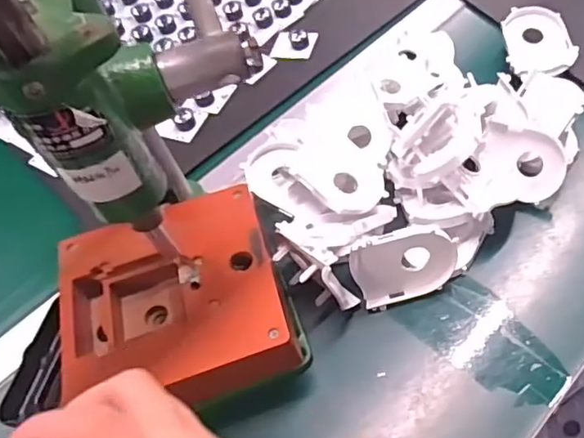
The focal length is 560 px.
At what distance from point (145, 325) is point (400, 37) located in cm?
39.2

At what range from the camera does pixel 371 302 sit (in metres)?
0.456

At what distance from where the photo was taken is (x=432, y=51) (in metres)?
0.592

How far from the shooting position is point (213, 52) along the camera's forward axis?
318mm

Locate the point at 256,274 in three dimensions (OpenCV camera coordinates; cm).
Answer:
(-2.3, 4.2, 42.0)

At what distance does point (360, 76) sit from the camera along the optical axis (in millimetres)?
573

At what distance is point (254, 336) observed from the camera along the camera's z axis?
38.8 cm

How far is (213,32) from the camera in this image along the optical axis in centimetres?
32.7

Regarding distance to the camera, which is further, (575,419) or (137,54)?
(575,419)

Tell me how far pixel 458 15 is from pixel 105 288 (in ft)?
1.573

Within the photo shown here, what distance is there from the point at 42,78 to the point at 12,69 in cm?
1.2

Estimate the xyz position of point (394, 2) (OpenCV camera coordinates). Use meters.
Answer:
(0.125, -0.253, 0.673)

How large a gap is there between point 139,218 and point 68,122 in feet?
0.272

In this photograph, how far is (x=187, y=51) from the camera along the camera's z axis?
0.319m

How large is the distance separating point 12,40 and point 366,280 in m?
0.279

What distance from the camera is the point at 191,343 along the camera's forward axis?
398mm

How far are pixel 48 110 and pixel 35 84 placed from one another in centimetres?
1.3

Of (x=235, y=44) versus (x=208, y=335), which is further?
(x=208, y=335)

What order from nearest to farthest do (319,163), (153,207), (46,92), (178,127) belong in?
(46,92) → (153,207) → (319,163) → (178,127)

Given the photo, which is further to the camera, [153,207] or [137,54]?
[153,207]

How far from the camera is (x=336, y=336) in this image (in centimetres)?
46.3

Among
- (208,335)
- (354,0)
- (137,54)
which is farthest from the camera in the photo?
(354,0)

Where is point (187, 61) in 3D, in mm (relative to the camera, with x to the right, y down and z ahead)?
(-51, -81, 318)
